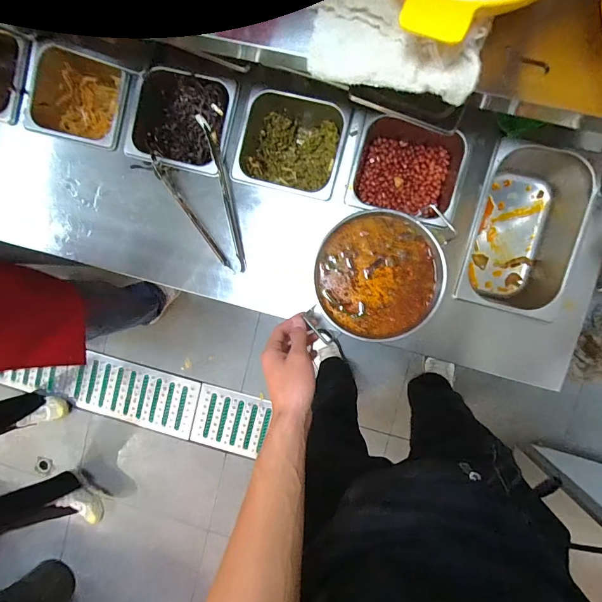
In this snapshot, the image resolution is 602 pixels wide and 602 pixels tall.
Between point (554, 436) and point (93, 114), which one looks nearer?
point (93, 114)

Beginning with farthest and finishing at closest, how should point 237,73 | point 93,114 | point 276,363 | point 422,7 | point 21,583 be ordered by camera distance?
1. point 21,583
2. point 93,114
3. point 237,73
4. point 276,363
5. point 422,7

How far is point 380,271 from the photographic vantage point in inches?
21.19

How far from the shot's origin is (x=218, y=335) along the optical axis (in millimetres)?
1428

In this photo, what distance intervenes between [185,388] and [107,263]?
3.067 feet

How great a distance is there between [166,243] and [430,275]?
431mm

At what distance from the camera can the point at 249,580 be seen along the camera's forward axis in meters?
0.328

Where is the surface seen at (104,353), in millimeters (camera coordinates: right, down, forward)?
(-804, 214, 1496)

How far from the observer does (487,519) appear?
396mm

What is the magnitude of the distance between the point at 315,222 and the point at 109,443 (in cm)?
145.7

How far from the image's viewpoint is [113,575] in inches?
60.61

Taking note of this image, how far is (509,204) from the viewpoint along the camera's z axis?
25.48 inches

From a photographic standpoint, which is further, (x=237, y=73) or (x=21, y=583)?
(x=21, y=583)

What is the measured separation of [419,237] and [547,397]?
1121 mm

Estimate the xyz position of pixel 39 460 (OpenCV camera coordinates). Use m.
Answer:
(-1.115, 0.680, 1.561)

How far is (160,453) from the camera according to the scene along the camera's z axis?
1475 mm

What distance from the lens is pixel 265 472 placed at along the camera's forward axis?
1.271 ft

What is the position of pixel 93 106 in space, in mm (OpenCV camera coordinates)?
(-400, -374, 705)

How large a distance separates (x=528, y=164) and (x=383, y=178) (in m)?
0.244

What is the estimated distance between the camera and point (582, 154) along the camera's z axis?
1.764 feet

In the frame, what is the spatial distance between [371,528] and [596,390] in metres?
1.280

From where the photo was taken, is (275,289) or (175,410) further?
(175,410)

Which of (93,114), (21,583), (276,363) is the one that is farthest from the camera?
(21,583)
